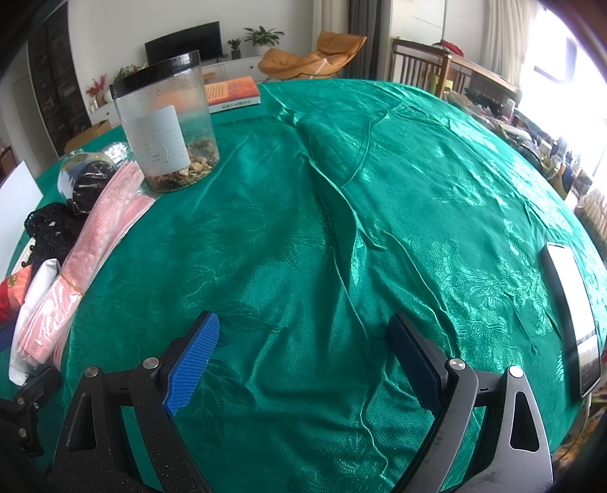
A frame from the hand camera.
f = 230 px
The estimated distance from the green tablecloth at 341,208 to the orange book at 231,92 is three hundred twenty-seven millimetres.
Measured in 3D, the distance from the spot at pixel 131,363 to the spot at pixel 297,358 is ninety-nine millimetres.
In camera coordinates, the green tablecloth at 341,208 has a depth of one hundred sixty millimetres.
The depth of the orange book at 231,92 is three hundred twenty-three millimetres.
